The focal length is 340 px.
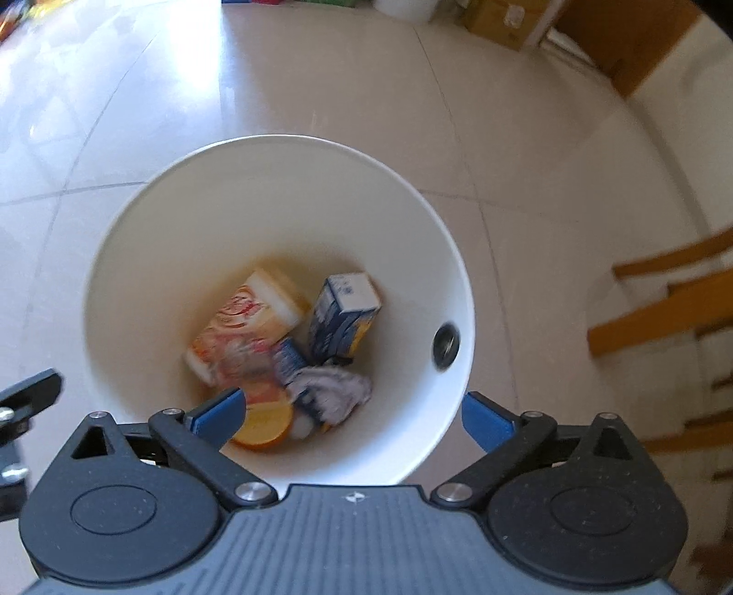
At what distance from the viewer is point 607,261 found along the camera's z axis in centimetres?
70.4

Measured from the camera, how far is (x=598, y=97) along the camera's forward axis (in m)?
1.123

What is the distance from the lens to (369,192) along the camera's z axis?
0.815ft

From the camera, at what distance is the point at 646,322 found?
1.453 ft

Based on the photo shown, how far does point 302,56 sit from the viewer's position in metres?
0.645

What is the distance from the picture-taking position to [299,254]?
32.3 cm

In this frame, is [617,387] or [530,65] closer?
[617,387]

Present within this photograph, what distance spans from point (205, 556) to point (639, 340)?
2.258 feet

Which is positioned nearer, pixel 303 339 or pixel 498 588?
pixel 498 588

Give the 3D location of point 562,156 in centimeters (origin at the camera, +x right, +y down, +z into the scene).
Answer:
(58.8, -46.7, 78.4)

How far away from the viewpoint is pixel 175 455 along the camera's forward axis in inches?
2.62

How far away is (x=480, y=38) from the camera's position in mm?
933

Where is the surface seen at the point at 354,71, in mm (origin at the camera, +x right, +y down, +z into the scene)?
(-19, -596, 665)

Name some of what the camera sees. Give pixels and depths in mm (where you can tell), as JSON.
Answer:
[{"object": "cup", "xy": [248, 330], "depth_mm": 319}, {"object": "blue carton", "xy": [344, 316], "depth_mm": 311}, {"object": "chair", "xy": [664, 311]}]

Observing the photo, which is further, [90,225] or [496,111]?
[496,111]

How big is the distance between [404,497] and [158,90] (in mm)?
848

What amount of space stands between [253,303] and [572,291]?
643 millimetres

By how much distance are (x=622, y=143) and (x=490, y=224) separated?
1.142 m
